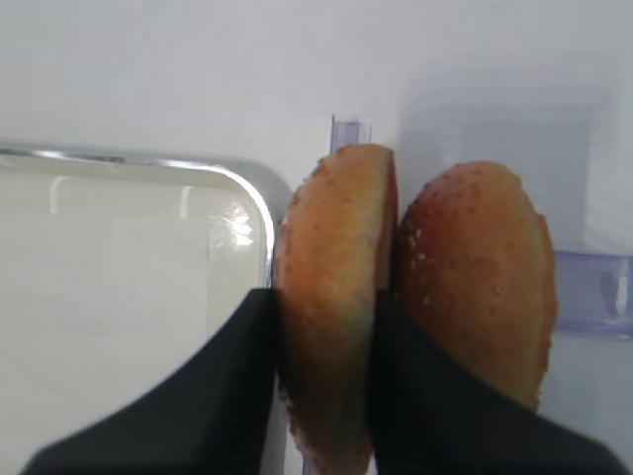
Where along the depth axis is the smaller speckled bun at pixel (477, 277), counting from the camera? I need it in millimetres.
118 mm
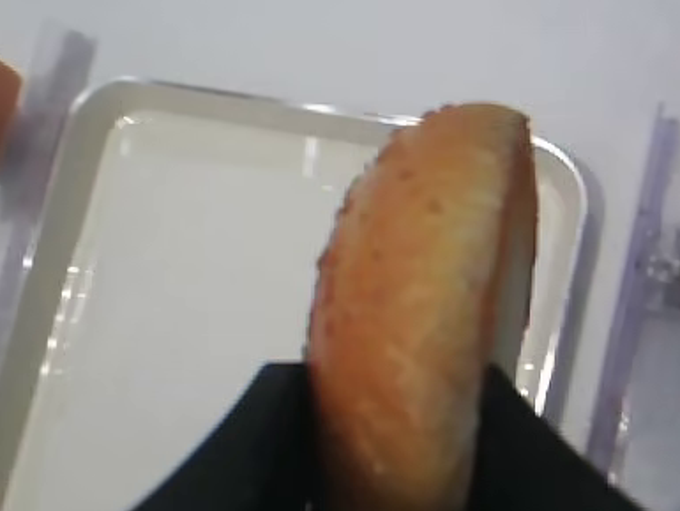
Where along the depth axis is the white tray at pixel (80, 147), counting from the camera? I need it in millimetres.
437 mm
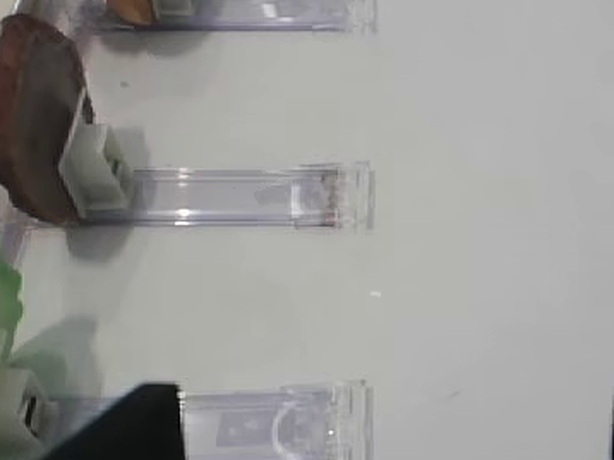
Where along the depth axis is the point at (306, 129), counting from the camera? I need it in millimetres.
451 mm
